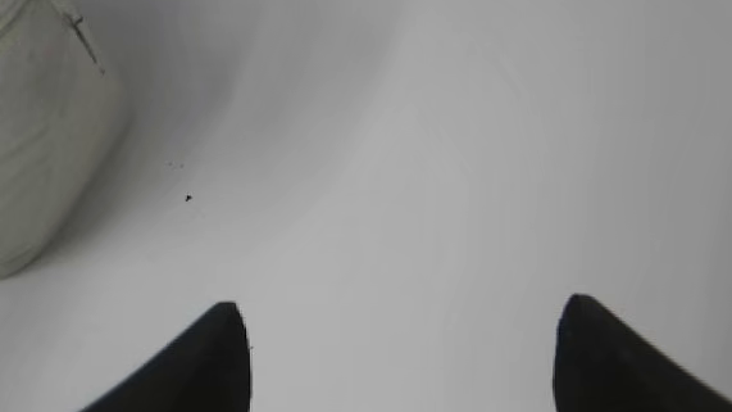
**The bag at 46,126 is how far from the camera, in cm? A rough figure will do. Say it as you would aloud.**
twenty-seven centimetres

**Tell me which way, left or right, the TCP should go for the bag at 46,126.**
left

